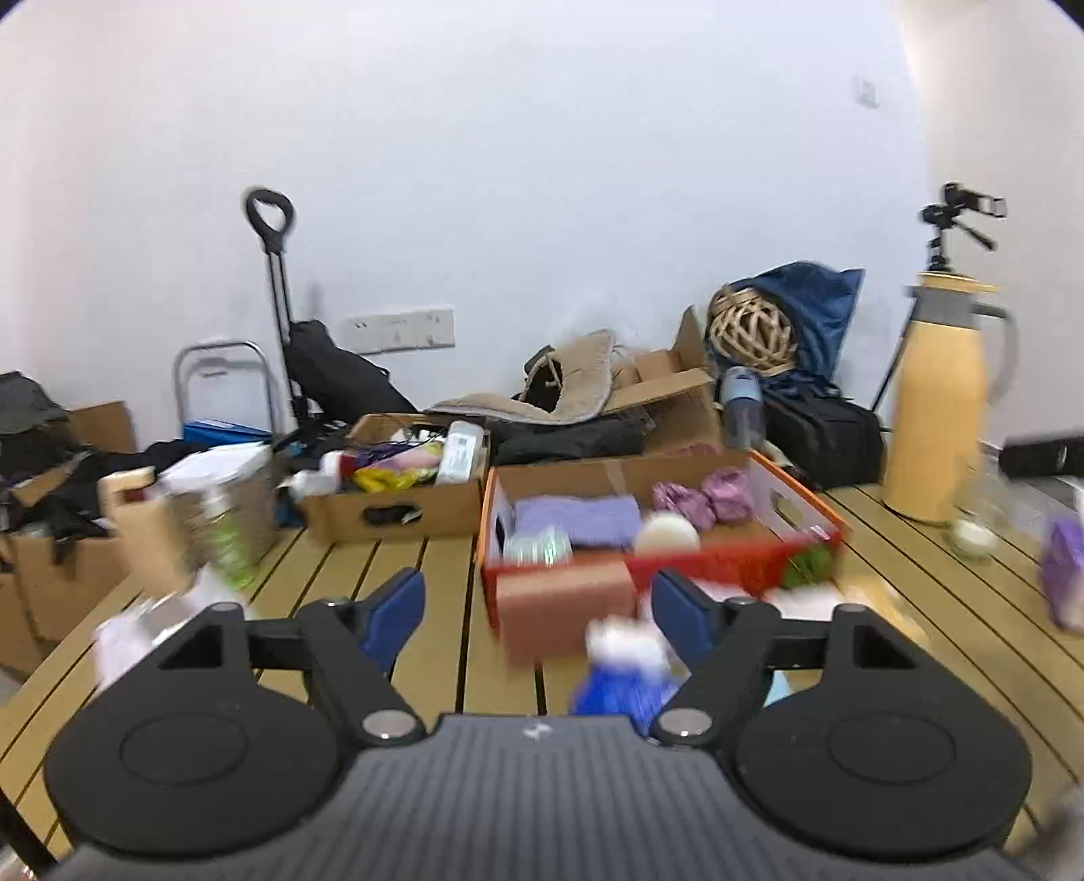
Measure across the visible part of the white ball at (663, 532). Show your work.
Actual size ≈ 5.4 cm
Endpoints: (637, 535), (696, 529)
Apparent size = √((696 − 637)² + (535 − 529)²) = 59 px
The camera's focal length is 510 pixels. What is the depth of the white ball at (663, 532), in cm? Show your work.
Depth = focal length × actual size / apparent size = 510 × 5.4 / 59 = 46.7 cm
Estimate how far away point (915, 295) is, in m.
0.487
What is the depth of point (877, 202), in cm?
101.8
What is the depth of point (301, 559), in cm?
52.9
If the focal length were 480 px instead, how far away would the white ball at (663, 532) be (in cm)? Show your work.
Depth = focal length × actual size / apparent size = 480 × 5.4 / 59 = 43.9 cm
